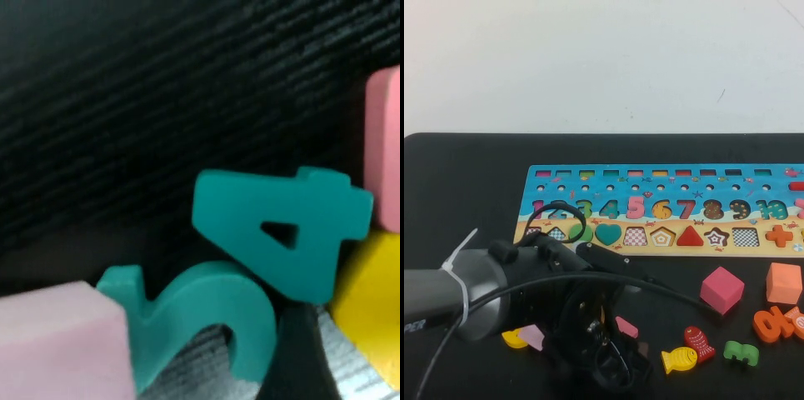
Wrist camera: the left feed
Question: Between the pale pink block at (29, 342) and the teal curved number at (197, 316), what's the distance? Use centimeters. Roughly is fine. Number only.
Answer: 4

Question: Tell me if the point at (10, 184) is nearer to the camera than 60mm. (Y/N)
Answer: N

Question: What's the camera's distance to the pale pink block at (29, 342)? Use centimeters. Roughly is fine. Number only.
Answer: 9

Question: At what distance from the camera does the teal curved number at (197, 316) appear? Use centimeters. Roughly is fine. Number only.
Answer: 11

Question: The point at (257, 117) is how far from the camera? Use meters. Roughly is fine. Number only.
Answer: 0.11

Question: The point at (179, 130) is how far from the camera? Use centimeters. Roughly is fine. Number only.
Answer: 11

